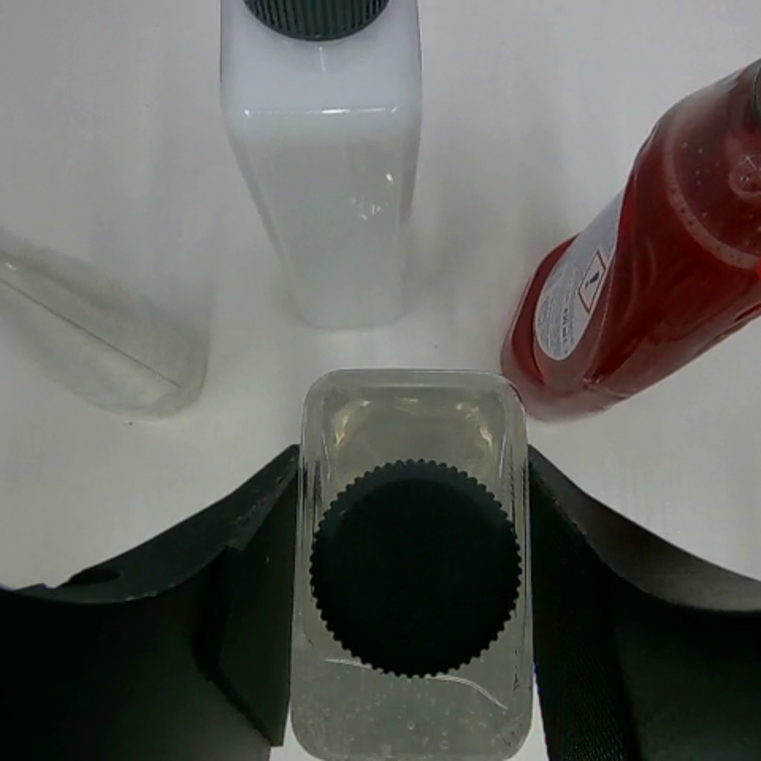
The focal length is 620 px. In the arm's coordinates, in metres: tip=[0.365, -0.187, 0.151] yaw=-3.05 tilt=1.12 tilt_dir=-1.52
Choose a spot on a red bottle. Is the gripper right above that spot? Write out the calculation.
Red bottle: pixel (755, 170)
Going straight down, the gripper lands at: (410, 461)
Gap right in the picture ≈ 0.068 m
Gap up in the picture ≈ 0.054 m
Picture right, in the arm's axes = (cos(yaw), sin(yaw)) = (cos(-3.05), sin(-3.05)) = (-0.996, -0.091)
Picture up, in the arm's axes = (-sin(yaw), cos(yaw)) = (0.091, -0.996)
Move = gap right · picture right + gap up · picture up = 0.068 · (-0.996, -0.091) + 0.054 · (0.091, -0.996) = (-0.063, -0.060) m
Target = tip + move = (0.365, -0.187) + (-0.063, -0.060) = (0.302, -0.247) m
Length of the move = √((-0.063)² + (-0.060)²) = 0.087 m
Lined up (within 0.02 m)? 0.087 ≥ 0.02, so no
